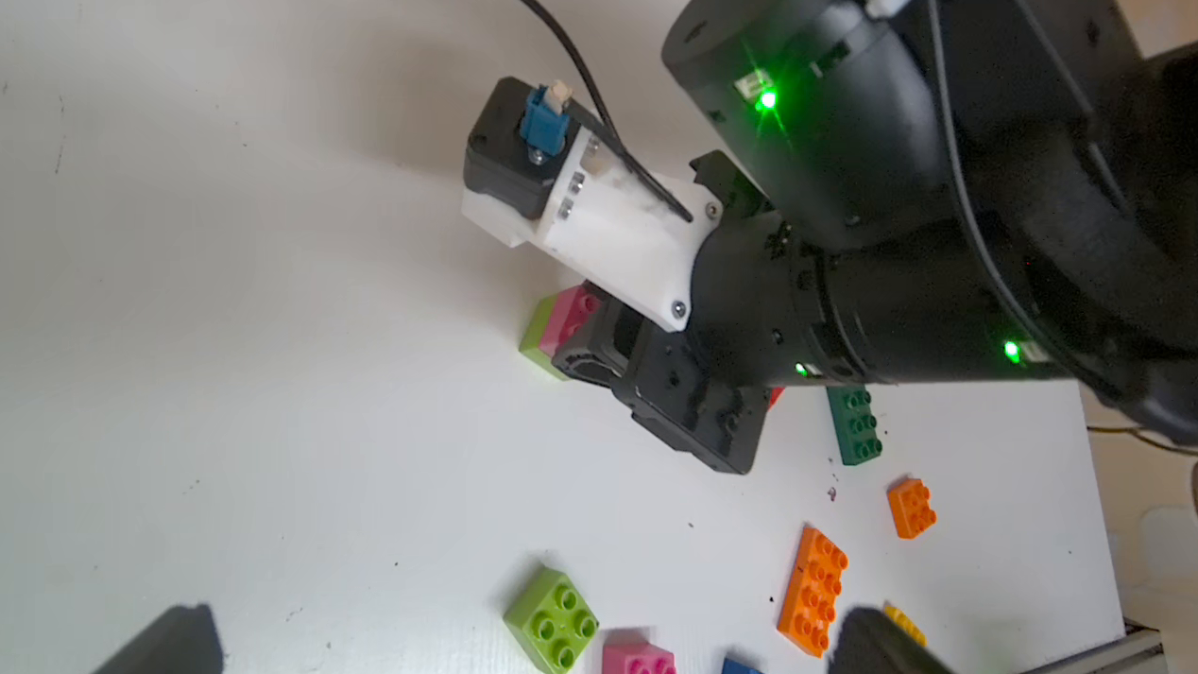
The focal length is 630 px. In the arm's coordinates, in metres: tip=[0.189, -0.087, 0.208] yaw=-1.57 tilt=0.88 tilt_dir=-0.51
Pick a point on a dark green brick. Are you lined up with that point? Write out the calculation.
Dark green brick: pixel (853, 424)
Going straight down, the gripper lands at: (274, 531)
Gap right in the image ≈ 0.371 m
Gap up in the image ≈ 0.050 m
Image right, in the arm's axes = (cos(yaw), sin(yaw)) = (cos(-1.57), sin(-1.57)) = (0.001, -1.000)
Image up, in the arm's axes = (-sin(yaw), cos(yaw)) = (1.000, 0.001)
Move = gap right × image right + gap up × image up = 0.371 × (0.001, -1.000) + 0.050 × (1.000, 0.001) = (0.050, -0.371) m
Target = tip + move = (0.189, -0.087) + (0.050, -0.371) = (0.239, -0.458) m
Distance to move = √(0.050² + (-0.371)²) = 0.374 m
Lined up (within 0.02 m)? 0.374 ≥ 0.02, so no
